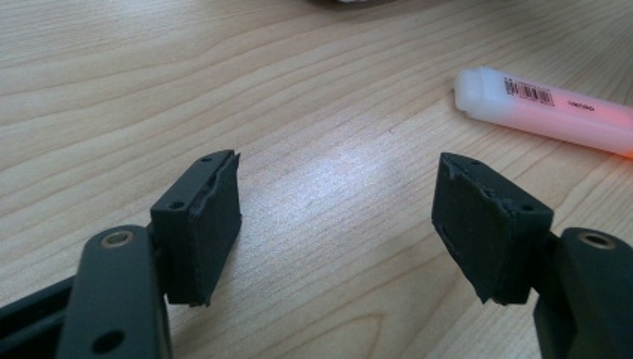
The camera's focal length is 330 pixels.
Judging by eye, pixel column 475, row 180 is 3 in from the camera.
The Euclidean distance from pixel column 203, row 284 to pixel column 333, row 311 measures 2 in.
The range from the camera to pixel column 206, row 147 is 5 in.
From the camera's viewpoint, the closer of pixel column 515, row 71 and pixel column 203, row 284 is pixel column 203, row 284.
The front-to-back separation from pixel column 175, row 325 back to pixel column 459, row 32 is 4 in.
The z-distance from the camera to pixel column 333, row 311 is 4 in.
